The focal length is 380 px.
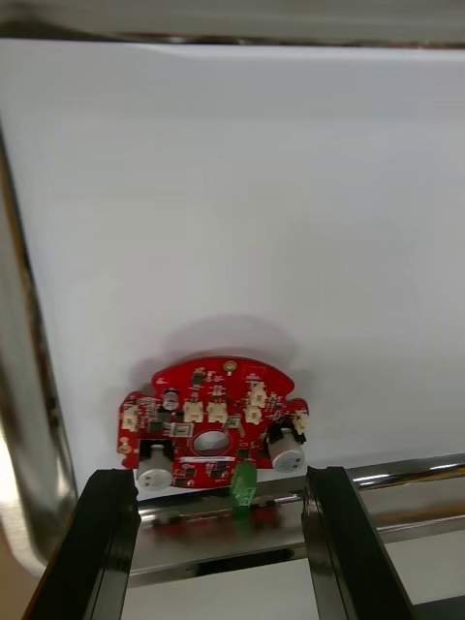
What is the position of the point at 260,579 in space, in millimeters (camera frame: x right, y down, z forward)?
(24, 184, 247)

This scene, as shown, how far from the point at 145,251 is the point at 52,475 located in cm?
11.5

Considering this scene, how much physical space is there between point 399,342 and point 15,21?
0.208 meters

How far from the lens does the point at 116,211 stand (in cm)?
15.2

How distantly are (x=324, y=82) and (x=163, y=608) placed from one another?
1.011ft

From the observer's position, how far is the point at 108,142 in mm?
143

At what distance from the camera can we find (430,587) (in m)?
0.284

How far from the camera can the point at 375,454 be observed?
0.222 meters

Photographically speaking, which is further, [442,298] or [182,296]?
[442,298]

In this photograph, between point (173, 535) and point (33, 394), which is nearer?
point (33, 394)

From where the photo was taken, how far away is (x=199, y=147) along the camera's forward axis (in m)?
0.149

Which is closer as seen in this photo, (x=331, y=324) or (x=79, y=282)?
(x=79, y=282)

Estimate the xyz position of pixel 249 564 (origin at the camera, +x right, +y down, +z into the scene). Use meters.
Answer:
(0.013, 0.133, 0.191)

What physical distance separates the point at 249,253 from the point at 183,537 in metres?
0.149

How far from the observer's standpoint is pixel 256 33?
0.139 metres

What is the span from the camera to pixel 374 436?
0.709ft

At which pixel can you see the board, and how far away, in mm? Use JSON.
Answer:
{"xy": [211, 436], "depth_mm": 190}

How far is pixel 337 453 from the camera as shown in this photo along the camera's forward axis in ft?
0.710
